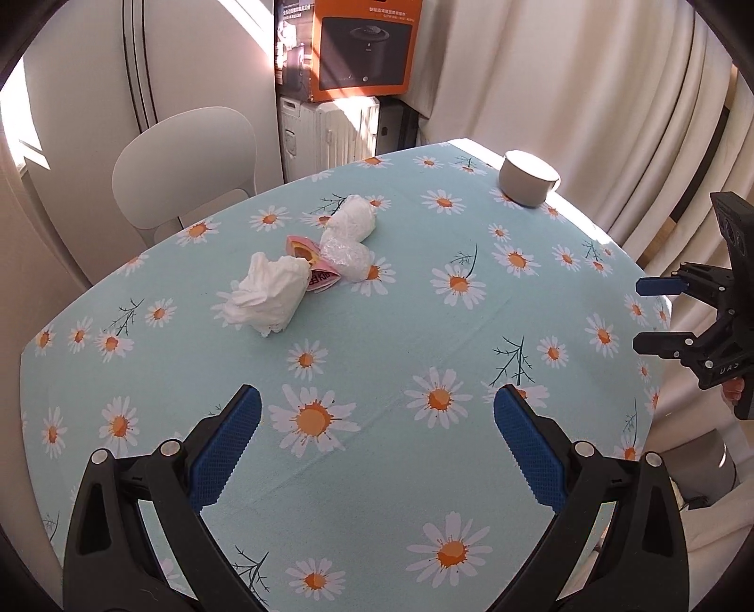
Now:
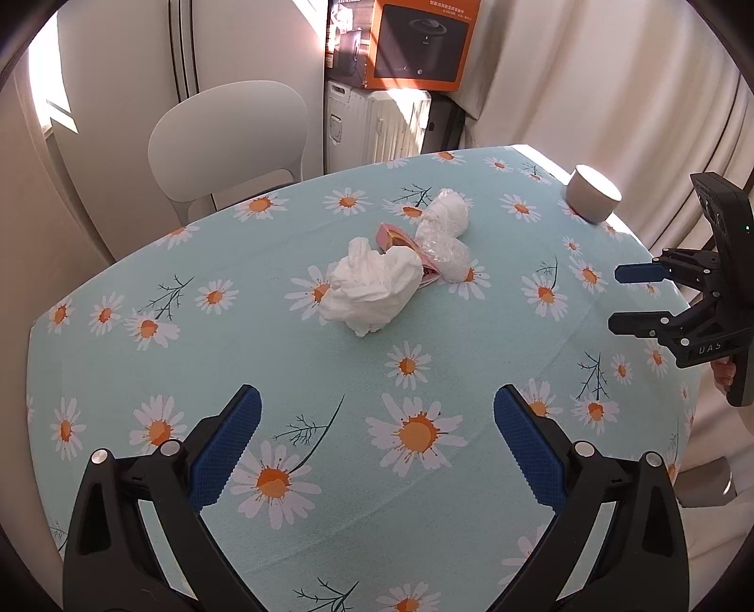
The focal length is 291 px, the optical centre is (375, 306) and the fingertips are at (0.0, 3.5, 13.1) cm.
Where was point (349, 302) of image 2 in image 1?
[241, 308]
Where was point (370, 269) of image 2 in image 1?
[266, 278]
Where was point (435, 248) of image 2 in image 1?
[333, 252]
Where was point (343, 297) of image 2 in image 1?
[235, 304]
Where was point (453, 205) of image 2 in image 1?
[354, 210]
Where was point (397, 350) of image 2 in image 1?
[298, 347]
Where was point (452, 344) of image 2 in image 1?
[349, 339]
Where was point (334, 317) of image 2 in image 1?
[234, 321]
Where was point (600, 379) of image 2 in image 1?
[522, 363]
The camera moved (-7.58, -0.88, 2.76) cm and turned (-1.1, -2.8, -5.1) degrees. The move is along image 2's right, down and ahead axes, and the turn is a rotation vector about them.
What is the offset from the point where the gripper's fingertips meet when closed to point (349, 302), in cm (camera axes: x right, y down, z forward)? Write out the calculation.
Match in image 1: (241, 308)
Lens distortion: too large to triangulate
Depth by eye ≈ 18.3 cm
Right of the camera = (x − centre x) × depth ÷ focal length = (349 − 375) × 18.3 ÷ 291 = -1.6 cm
Down from the camera = (y − centre y) × depth ÷ focal length = (302 − 306) × 18.3 ÷ 291 = -0.3 cm
From the fingertips = (right, down, depth) − fingertips = (-1.6, -0.3, 18.3) − (0.0, 3.5, 13.1) = (-1.6, -3.8, 5.2) cm
Is that point where the fingertips would close? no
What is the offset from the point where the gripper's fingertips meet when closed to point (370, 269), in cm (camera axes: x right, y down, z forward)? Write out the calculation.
Match in image 1: (266, 278)
Lens distortion: too large to triangulate
Depth by eye ≈ 19.9 cm
Right of the camera = (x − centre x) × depth ÷ focal length = (370 − 375) × 19.9 ÷ 291 = -0.3 cm
Down from the camera = (y − centre y) × depth ÷ focal length = (269 − 306) × 19.9 ÷ 291 = -2.5 cm
From the fingertips = (right, down, depth) − fingertips = (-0.3, -2.5, 19.9) − (0.0, 3.5, 13.1) = (-0.3, -6.0, 6.8) cm
Is that point where the fingertips would close? no
